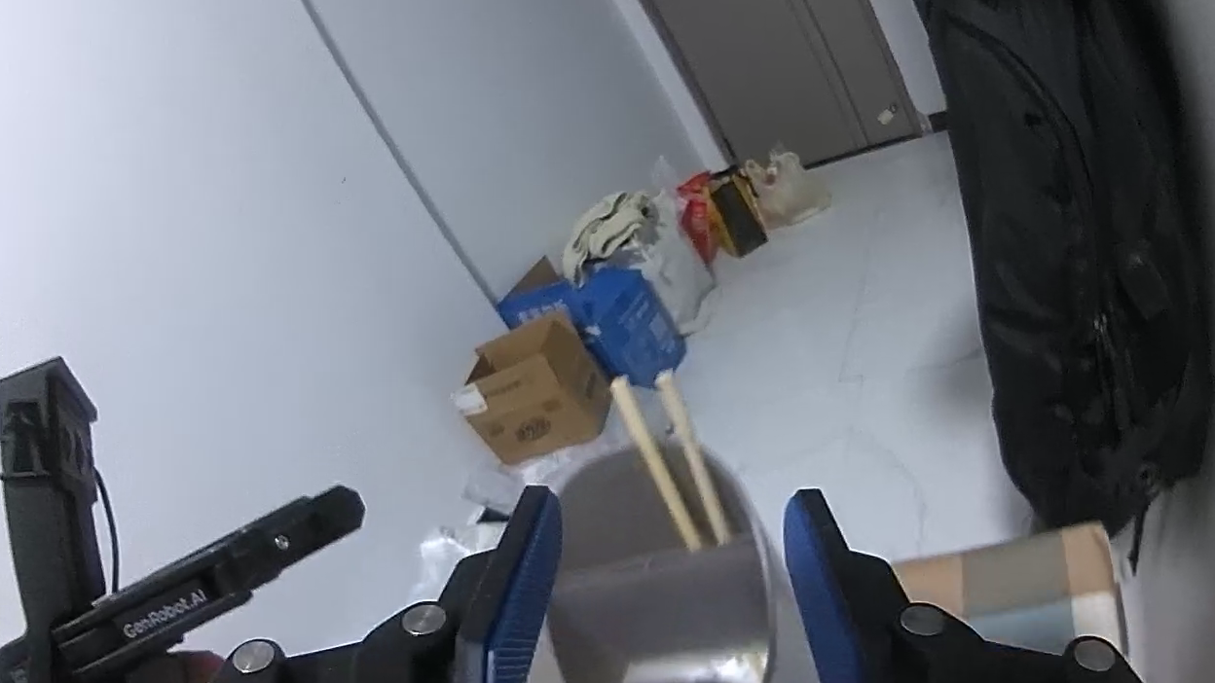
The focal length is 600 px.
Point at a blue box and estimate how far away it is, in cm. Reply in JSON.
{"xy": [616, 309], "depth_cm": 140.0}
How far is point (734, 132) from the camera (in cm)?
249.2
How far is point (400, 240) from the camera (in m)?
1.237
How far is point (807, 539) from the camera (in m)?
0.102
